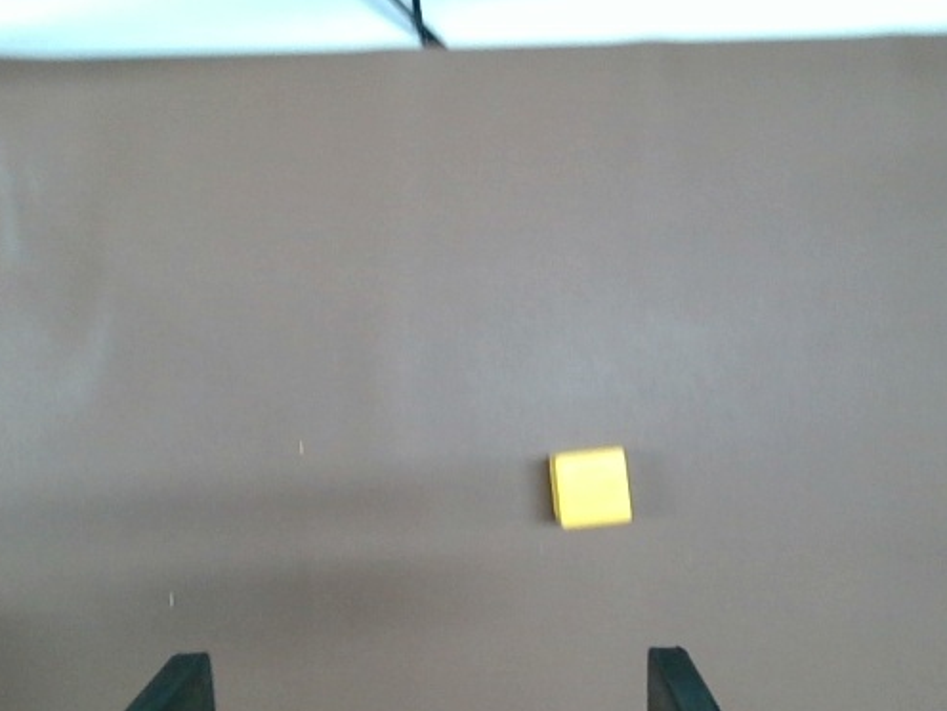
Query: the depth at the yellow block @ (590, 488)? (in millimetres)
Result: 524 mm
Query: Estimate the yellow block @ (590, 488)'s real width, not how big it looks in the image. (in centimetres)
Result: 5.5 cm
